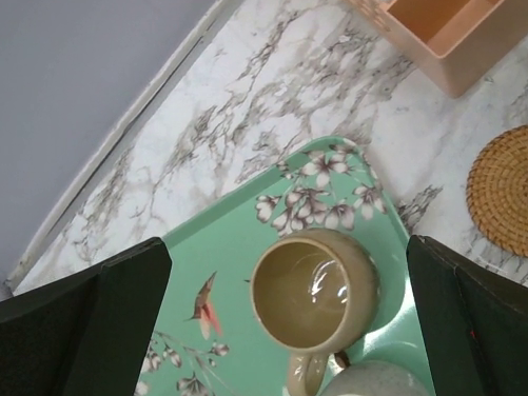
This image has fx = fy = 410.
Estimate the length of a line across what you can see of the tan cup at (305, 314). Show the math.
True size ≈ 9.4 cm
Endpoints: (266, 331), (377, 283)
Apparent size = sqrt((377 - 266)^2 + (331 - 283)^2) = 121 px
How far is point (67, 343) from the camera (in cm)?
8.6
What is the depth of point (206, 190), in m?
0.481
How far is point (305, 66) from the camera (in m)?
0.443
